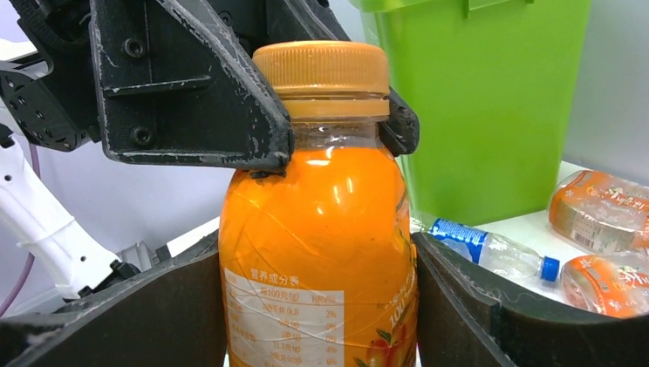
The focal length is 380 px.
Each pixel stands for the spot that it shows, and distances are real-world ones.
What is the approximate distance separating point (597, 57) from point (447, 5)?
0.344 meters

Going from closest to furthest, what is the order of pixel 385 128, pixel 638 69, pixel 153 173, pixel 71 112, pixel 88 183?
pixel 385 128, pixel 71 112, pixel 638 69, pixel 88 183, pixel 153 173

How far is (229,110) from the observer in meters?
0.101

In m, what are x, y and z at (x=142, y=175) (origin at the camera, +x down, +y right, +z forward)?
(-0.015, -0.363, 0.759)

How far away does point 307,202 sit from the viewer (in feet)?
0.297

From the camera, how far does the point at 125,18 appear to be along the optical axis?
0.121 m

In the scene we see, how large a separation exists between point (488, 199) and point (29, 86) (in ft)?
1.880

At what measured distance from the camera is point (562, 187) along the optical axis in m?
0.540

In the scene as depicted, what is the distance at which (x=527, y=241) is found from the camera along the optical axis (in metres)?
0.564

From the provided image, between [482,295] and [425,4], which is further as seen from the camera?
[425,4]

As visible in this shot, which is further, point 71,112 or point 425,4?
point 425,4

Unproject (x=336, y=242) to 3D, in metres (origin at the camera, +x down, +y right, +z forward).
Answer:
(0.014, 0.003, 0.088)

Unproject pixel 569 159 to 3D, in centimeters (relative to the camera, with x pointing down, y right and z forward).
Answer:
(-4.5, 46.7, 71.0)

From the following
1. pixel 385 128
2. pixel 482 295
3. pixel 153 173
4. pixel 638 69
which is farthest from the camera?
pixel 153 173

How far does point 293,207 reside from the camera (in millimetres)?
91

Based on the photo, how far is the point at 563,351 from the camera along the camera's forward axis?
0.145 ft

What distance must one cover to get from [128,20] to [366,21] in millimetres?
454

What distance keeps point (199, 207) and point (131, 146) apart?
2.468ft

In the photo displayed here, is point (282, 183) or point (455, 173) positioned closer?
point (282, 183)

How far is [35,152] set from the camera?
648mm

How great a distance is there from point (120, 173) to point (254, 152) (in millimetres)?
745

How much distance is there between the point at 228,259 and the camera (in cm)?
9.9

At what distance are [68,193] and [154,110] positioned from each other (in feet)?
2.326
